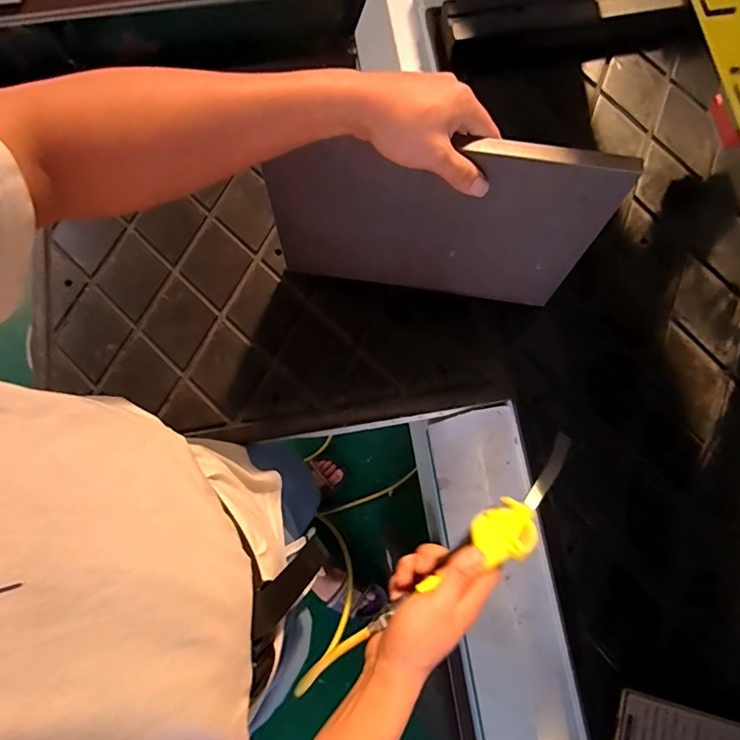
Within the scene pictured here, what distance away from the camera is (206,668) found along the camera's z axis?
0.305m

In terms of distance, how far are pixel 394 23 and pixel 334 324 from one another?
56.3 cm

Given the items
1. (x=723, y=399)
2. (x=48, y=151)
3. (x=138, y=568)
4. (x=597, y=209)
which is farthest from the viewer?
(x=723, y=399)

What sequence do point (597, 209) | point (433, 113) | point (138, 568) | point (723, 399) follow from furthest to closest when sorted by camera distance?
point (723, 399), point (597, 209), point (433, 113), point (138, 568)

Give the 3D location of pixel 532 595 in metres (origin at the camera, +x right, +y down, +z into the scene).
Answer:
(0.202, 0.280, 0.593)

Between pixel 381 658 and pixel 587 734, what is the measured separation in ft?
1.061

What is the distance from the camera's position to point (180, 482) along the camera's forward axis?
1.192ft

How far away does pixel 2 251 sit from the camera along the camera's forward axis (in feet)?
0.893

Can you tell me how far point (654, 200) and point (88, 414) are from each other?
0.735m

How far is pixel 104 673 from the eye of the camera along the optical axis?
0.731 ft

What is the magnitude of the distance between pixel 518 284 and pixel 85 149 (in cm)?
47.1

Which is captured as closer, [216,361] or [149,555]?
[149,555]

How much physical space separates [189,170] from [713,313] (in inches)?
25.90

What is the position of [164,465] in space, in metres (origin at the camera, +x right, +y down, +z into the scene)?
(-0.153, 0.071, 0.357)

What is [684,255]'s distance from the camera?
2.153 ft

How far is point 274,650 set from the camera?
0.439m

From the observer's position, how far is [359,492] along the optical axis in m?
1.448

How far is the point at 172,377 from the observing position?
623 millimetres

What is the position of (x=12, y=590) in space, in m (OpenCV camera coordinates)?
(-0.146, 0.090, 0.195)

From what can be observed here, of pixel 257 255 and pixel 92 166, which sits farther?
pixel 257 255

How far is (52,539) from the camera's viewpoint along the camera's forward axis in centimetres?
22.0

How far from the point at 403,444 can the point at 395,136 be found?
3.689 ft

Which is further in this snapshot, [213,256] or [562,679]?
[213,256]
